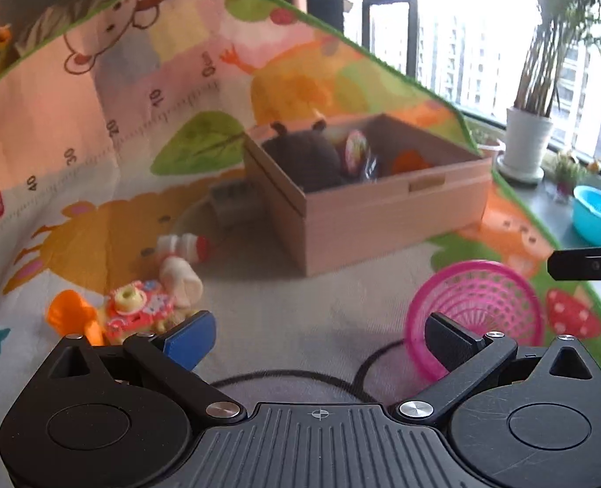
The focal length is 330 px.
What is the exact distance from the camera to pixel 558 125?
155.8 cm

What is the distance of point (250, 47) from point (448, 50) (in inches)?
99.10

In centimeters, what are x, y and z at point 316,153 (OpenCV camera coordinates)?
(1.6, -9.1, 32.0)

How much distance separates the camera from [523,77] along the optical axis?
4.387 feet

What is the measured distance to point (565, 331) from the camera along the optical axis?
6.86 inches

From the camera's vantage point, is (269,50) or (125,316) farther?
(269,50)

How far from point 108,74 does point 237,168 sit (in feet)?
1.071

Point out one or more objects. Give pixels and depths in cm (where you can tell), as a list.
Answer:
- orange toy (69, 315): 17.2 cm
- tan cardboard box (388, 208): 23.8 cm
- round pink plastic mesh basket (476, 313)

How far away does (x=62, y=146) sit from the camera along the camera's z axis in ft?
1.523

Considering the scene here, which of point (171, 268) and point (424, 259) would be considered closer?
point (171, 268)

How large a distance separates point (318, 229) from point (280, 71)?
1.204ft

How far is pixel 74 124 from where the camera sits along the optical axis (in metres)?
0.463

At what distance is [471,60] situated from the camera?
6.763 ft

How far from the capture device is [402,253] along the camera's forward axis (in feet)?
0.865

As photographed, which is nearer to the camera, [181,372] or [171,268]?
[181,372]

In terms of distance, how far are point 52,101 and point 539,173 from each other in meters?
2.106

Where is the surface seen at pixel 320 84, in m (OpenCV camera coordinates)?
(0.031, -0.257, 0.484)

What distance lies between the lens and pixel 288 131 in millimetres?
327
